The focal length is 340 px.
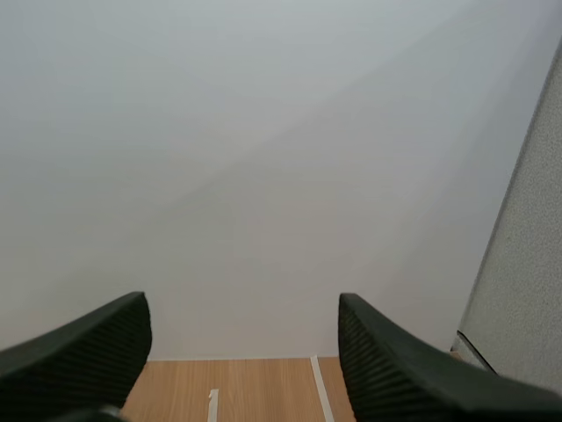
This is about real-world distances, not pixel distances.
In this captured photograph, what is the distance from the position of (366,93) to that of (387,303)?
0.331 m

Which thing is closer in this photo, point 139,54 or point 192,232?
point 139,54

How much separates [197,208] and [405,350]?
402 mm

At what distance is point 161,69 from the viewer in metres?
0.378

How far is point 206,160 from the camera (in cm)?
42.5

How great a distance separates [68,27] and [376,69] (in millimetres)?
341

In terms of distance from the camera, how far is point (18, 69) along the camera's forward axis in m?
0.361

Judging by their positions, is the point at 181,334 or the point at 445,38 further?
the point at 181,334

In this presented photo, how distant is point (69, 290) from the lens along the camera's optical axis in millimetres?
476

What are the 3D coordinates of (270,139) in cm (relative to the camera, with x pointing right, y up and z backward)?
(-1.5, 9.4, -42.4)

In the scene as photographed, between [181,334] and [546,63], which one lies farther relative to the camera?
[181,334]

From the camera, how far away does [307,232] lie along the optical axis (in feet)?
1.585

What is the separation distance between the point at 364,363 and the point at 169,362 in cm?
53.6

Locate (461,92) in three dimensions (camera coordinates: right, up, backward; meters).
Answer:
(0.229, 0.156, -0.433)

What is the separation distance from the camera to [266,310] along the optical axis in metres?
0.529

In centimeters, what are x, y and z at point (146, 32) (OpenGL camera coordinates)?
(-14.7, 19.6, -36.2)

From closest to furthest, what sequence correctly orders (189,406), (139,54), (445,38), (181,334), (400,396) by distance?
(400,396) < (139,54) < (445,38) < (189,406) < (181,334)

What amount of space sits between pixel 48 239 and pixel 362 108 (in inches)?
17.25

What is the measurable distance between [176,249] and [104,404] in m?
0.397

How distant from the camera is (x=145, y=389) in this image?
0.492 m

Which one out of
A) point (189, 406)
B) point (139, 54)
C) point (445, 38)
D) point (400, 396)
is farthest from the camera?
point (189, 406)

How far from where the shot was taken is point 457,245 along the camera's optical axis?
0.526 metres

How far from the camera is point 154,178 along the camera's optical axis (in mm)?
427
